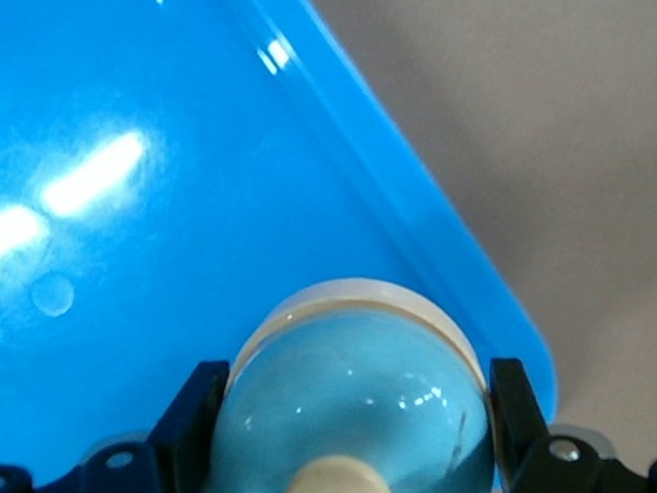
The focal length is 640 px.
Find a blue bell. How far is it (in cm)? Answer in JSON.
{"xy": [350, 432], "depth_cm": 11.8}
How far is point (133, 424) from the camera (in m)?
0.23
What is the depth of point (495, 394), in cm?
14.0
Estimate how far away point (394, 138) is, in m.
0.19
